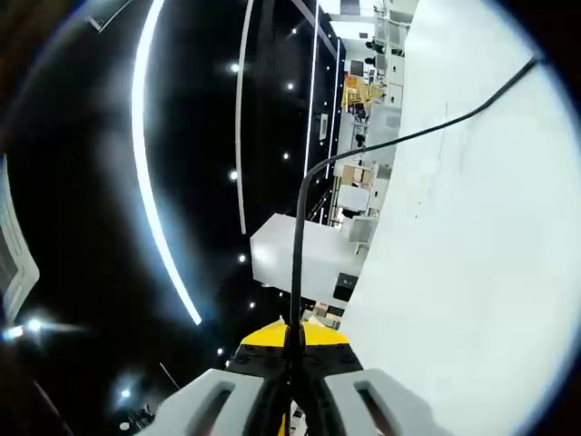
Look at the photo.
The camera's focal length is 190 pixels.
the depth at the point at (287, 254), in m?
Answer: approx. 3.10 m
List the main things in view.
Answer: A gripper, a black cable, a large white surface, a dark ceiling with lights, a white wall-like block, and a cluttered background area.
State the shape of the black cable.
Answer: Long, thin and bent
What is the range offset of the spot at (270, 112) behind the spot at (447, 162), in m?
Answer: approx. 3.05 m
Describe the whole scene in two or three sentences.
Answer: A sideways wide-angle view shows an indoor room with a dark ceiling crossed by bright strip lights and dotted with small round lights. A large, mostly bare white surface fills the right side, with a black cable running across the view. A gripper with grey and black parts is at the bottom edge, and a cluttered work area is visible in the background.
